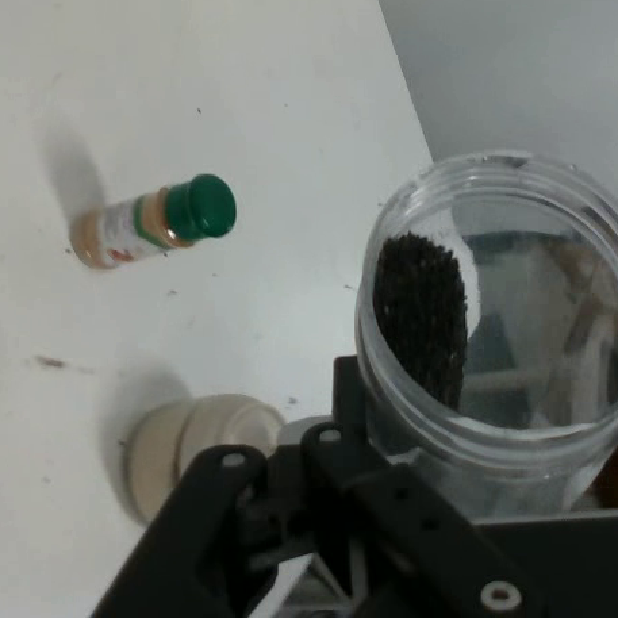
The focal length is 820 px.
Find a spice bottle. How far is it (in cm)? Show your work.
Location: (167, 219)
Edge pixels: (144, 196), (163, 252)
Size in the image = √((163 - 144)² + (252 - 196)²) = 59 px
Real size ≈ 3.4 cm
Depth = focal length × real size / size in the image = 820 × 3.4 / 59 = 47.3 cm
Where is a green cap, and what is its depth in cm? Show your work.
Location: (199, 206)
Edge pixels: (165, 211), (234, 203)
Size in the image = √((234 - 165)² + (211 - 203)²) = 69 px
Real size ≈ 4.0 cm
Depth = focal length × real size / size in the image = 820 × 4.0 / 69 = 47.5 cm
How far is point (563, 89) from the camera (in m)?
1.101
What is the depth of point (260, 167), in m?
0.669
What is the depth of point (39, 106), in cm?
49.5
